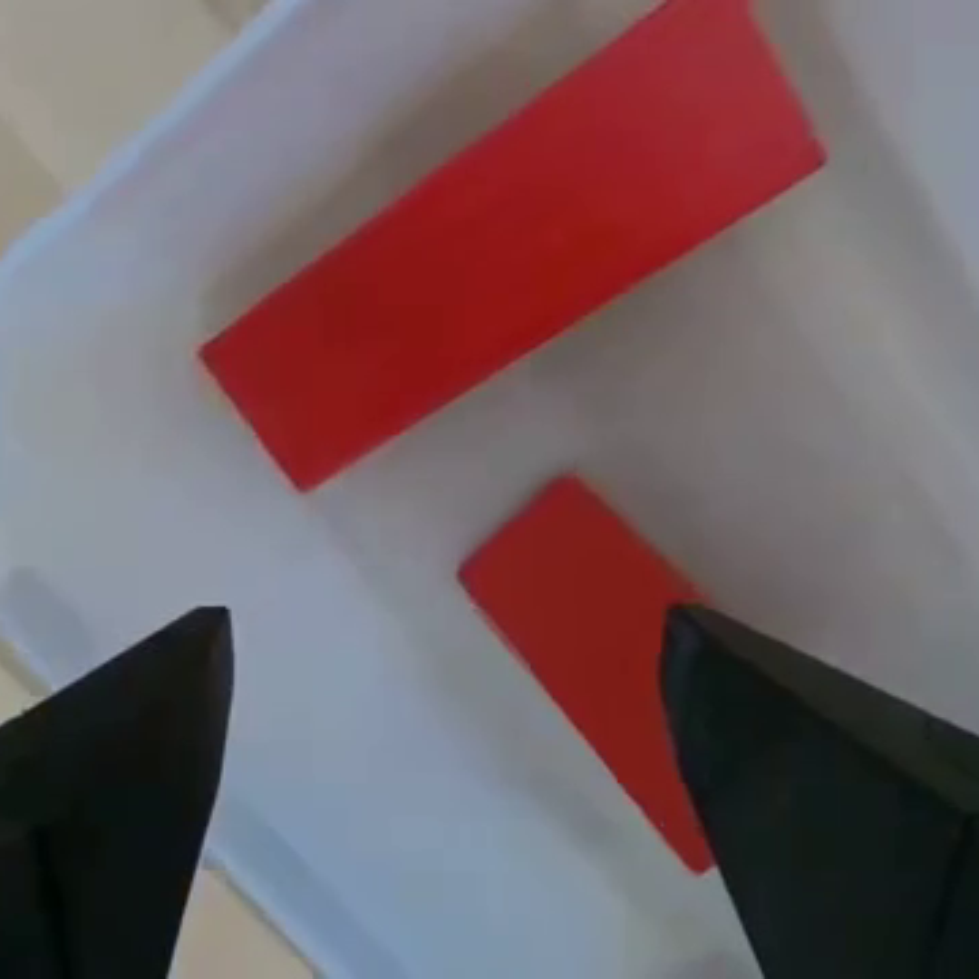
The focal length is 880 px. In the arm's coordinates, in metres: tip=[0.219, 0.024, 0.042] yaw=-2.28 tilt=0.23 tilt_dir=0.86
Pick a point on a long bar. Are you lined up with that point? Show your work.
Long bar: at (515, 243)
Going straight down, the gripper lands at: (489, 495)
Error right in the image ~ 0.003 m
Error up in the image ~ 0.045 m
Image right, in the arm's axes = (cos(yaw), sin(yaw)) = (cos(-2.28), sin(-2.28)) = (-0.651, -0.759)
Image up, in the arm's axes = (-sin(yaw), cos(yaw)) = (0.759, -0.651)
Move = error right * image right + error up * image up = 0.003 * (-0.651, -0.759) + 0.045 * (0.759, -0.651) = (0.032, -0.032) m
Goal = tip + move = (0.219, 0.024) + (0.032, -0.032) = (0.251, -0.008) m
Distance to move = sqrt(0.032**2 + (-0.032)**2) = 0.045 m
Lined up (within 0.02 m)? 0.045 >= 0.02, so no
